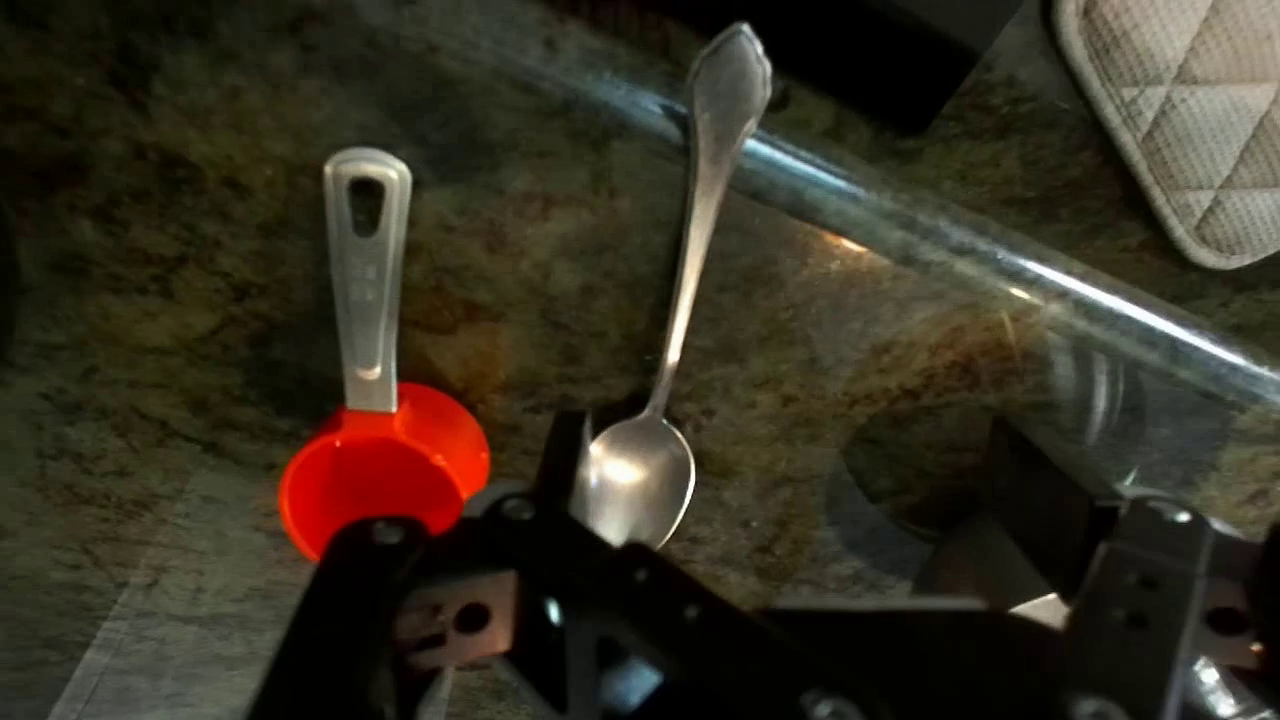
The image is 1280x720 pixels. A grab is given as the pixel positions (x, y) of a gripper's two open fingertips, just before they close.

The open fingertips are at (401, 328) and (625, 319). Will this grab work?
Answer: No

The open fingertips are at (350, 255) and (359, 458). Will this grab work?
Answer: No

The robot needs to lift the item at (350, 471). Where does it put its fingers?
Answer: [[255, 414], [467, 319]]

